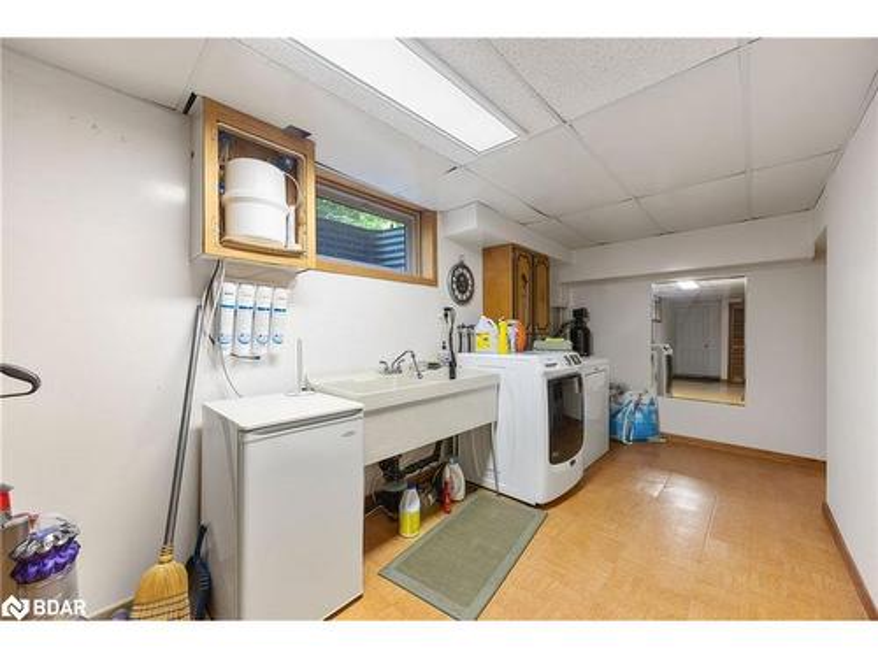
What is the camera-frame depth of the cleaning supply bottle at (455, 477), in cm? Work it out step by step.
Opposite edges: (451, 457), (460, 501)
True size across the view ≈ 31.6 cm
Size in pixels = √((460 - 451)² + (501 - 457)²) = 45 px
Focal length ≈ 330 px
Depth = focal length · true size / size in pixels = 330 · 31.6 / 45 = 231.7 cm
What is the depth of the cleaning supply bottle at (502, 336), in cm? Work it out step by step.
Opposite edges: (503, 320), (503, 354)
True size across the view ≈ 27.6 cm
Size in pixels = 354 - 320 = 34 px
Depth = focal length · true size / size in pixels = 330 · 27.6 / 34 = 267.9 cm
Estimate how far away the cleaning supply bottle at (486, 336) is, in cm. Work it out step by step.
Opposite edges: (485, 316), (484, 352)
True size across the view ≈ 30.3 cm
Size in pixels = √((485 - 484)² + (352 - 316)²) = 36 px
Depth = focal length · true size / size in pixels = 330 · 30.3 / 36 = 277.8 cm
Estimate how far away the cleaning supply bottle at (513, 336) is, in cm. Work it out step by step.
Opposite edges: (513, 319), (513, 353)
True size across the view ≈ 28.3 cm
Size in pixels = 353 - 319 = 34 px
Depth = focal length · true size / size in pixels = 330 · 28.3 / 34 = 274.7 cm
